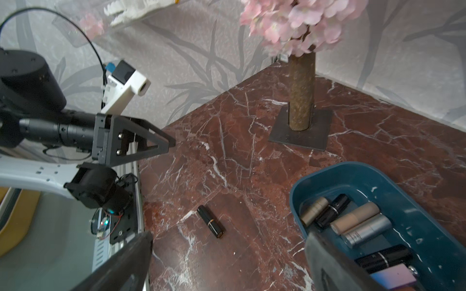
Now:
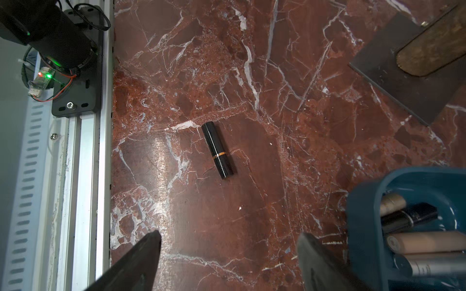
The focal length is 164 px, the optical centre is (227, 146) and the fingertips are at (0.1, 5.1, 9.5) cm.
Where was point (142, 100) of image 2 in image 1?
[160, 211]
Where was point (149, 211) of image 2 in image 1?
[176, 284]
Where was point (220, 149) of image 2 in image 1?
[211, 219]
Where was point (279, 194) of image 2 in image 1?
[255, 231]
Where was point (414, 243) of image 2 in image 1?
[343, 223]
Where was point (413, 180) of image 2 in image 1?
[325, 184]
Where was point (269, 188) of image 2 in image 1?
[248, 231]
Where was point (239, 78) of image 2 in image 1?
[212, 174]
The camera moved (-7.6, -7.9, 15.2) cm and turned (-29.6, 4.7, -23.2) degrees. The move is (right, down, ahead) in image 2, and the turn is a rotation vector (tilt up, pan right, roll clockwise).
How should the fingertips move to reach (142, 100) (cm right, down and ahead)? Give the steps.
In image 1: (160, 211)
Lens distortion: small
Without the rotation = (160, 211) rotated by (29.6, -4.7, 23.2) degrees = (142, 91)
Shift in y = 91 - 100 = -9 px, too small to triangulate
Depth by eye: about 26.7 cm
Right of the camera: about -13.9 cm
Down from the camera: about -7.1 cm
From the fingertips = (right, down, depth) - fingertips = (-13.9, -7.1, 26.7) - (0.1, 5.1, 9.5) = (-14.0, -12.2, 17.2) cm
Between the fingers? no
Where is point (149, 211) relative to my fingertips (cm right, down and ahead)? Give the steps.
In image 1: (176, 284)
Lens distortion: small, but non-square pixels can throw off triangulation
Depth by eye: about 22.8 cm
Right of the camera: about -10.9 cm
Down from the camera: about 8.4 cm
From the fingertips = (right, down, depth) - fingertips = (-10.9, 8.4, 22.8) - (0.1, 5.1, 9.5) = (-11.0, 3.3, 13.3) cm
Between the fingers? no
